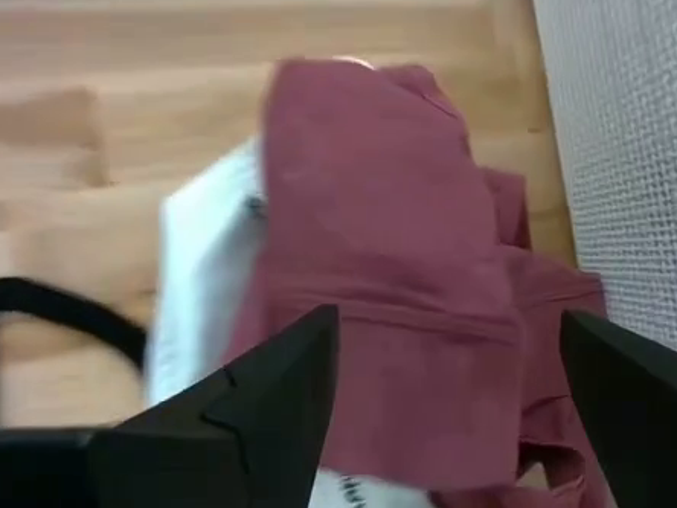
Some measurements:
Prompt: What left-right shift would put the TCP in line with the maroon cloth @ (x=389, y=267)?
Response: 0.6 in left

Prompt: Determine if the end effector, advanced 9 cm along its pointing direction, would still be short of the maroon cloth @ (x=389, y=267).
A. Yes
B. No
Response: B. No

